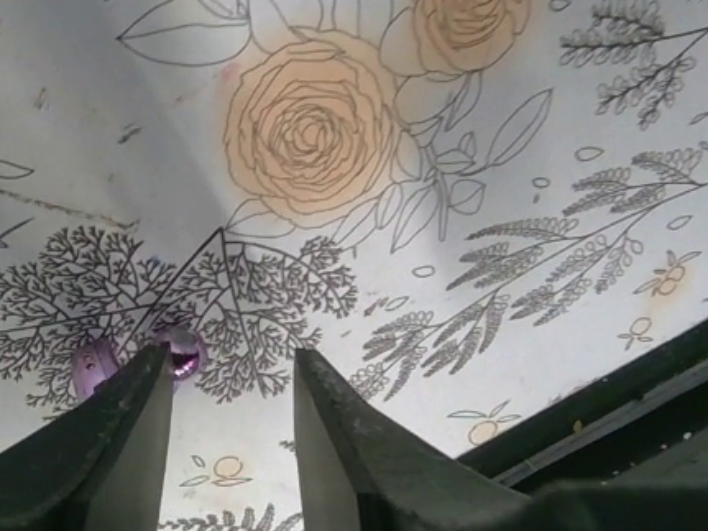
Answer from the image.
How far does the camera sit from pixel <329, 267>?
about 16.8 centimeters
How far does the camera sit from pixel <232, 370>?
about 17.1 centimeters
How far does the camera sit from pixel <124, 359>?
about 16.0 centimeters
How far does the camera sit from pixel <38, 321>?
about 14.9 centimeters
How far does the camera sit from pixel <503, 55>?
about 16.0 centimeters
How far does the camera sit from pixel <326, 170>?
about 15.7 centimeters
